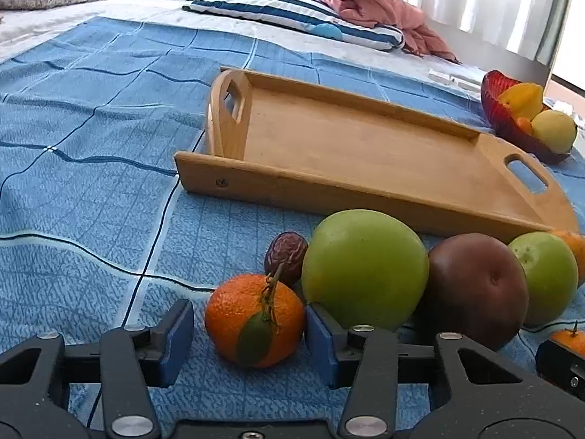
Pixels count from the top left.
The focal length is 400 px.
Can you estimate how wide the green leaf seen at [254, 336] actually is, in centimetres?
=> About 1.2 cm, judging by the image.
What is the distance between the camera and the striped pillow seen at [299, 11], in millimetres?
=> The camera is 1105 mm from the striped pillow seen at [299, 11].
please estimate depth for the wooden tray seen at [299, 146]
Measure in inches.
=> Roughly 13.2 in.
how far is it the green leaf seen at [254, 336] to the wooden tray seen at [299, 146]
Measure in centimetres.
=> That's roughly 22.3 cm.
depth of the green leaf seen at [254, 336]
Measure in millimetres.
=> Close to 141 mm.
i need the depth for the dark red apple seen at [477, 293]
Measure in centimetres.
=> About 16.0 cm.
